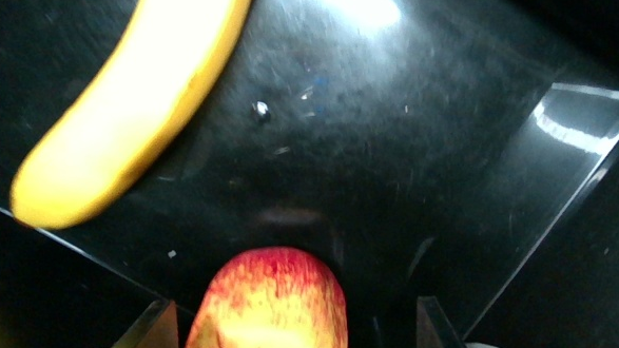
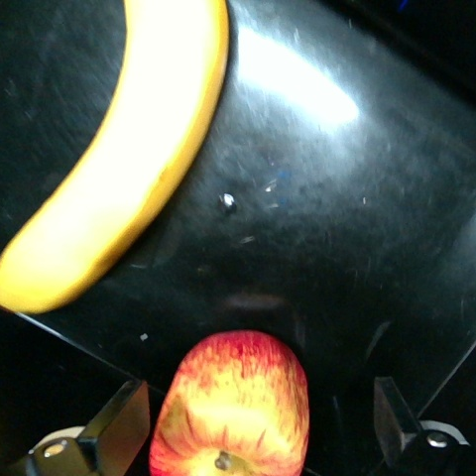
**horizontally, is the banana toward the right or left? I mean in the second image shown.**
Left.

